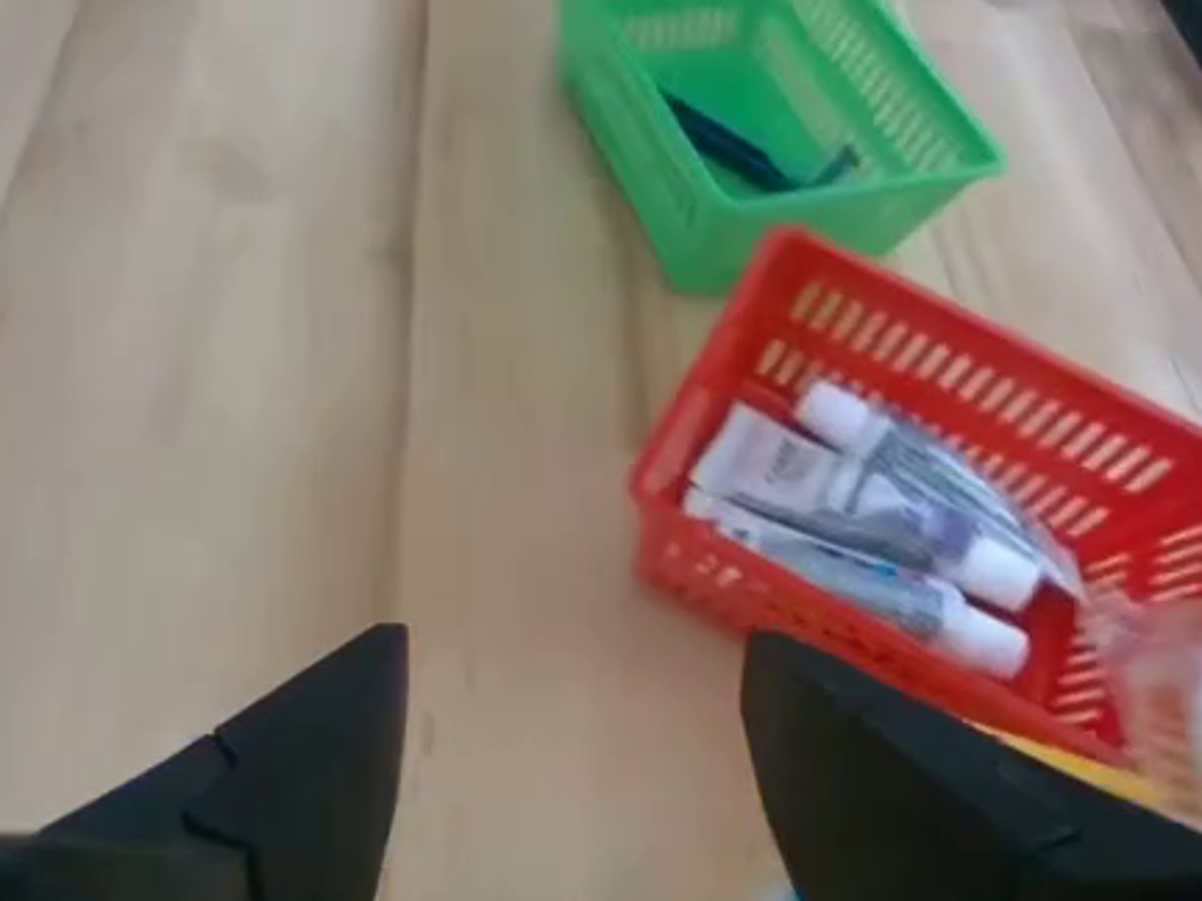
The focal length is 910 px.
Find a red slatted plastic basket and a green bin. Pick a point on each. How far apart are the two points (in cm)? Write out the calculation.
Red slatted plastic basket: pixel (1144, 490), depth ≈ 26.5 cm
Green bin: pixel (805, 70), depth ≈ 36.5 cm
Difference in the image plane ≈ 18.5 cm
Depth difference = 36.5 - 26.5 = 10.0 cm
Straight-line distance = √(difference in the image plane² + depth difference²) = √(18.5² + 10.0²) = 21.0 cm
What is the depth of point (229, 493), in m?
0.262
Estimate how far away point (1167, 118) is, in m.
0.421
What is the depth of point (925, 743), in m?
0.076
